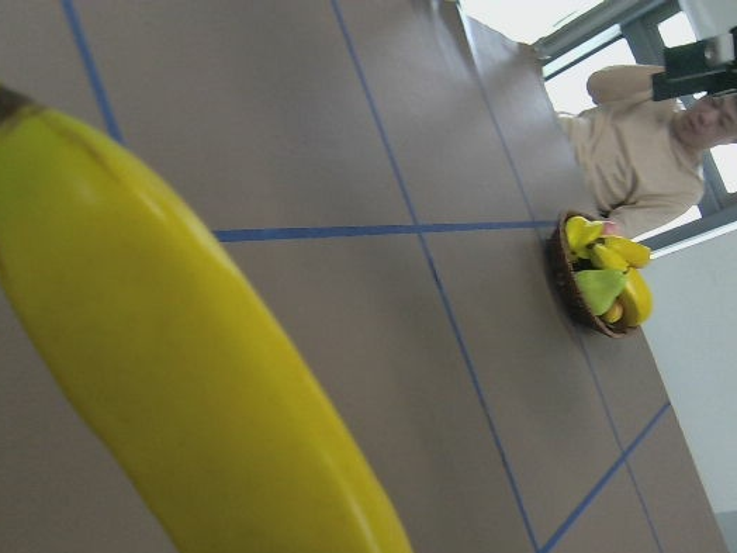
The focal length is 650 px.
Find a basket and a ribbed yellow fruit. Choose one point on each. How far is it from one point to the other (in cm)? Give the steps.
Basket: pixel (559, 253), depth: about 105.0 cm
Ribbed yellow fruit: pixel (155, 337), depth: about 10.2 cm
Offset in the image plane: about 46.3 cm
Depth offset = 105.0 - 10.2 = 94.8 cm
Straight-line distance = sqrt(offset in the image plane^2 + depth offset^2) = sqrt(46.3^2 + 94.8^2) = 105.5 cm
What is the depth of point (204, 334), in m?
0.104
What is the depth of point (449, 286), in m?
0.781
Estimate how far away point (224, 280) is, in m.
0.109
